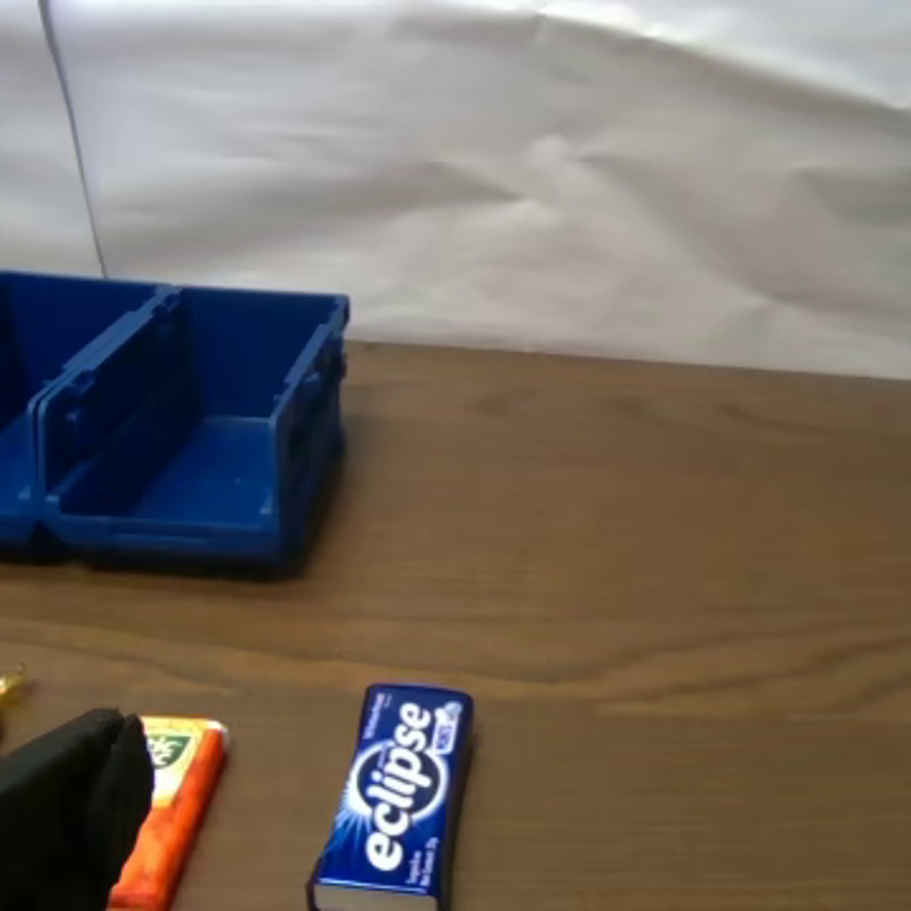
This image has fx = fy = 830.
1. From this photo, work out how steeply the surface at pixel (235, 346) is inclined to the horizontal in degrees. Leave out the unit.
87
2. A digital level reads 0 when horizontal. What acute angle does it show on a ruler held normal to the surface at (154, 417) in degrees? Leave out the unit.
2
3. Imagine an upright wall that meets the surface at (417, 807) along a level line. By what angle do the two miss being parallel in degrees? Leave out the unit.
85
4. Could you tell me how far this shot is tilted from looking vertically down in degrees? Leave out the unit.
59
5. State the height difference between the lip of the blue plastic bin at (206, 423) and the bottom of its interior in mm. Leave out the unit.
80
